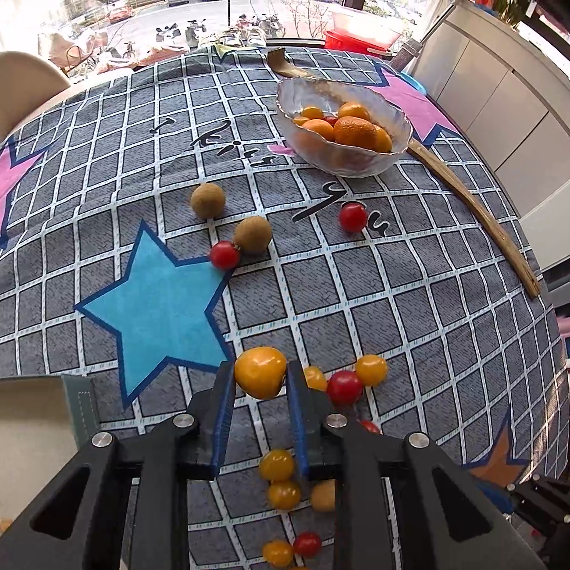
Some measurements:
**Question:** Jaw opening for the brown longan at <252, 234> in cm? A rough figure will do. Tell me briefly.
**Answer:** Edge to edge, the brown longan at <252, 234> spans 3 centimeters.

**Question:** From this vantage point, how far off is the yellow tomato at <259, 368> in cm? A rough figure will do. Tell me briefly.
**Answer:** The z-distance from the camera to the yellow tomato at <259, 368> is 11 centimeters.

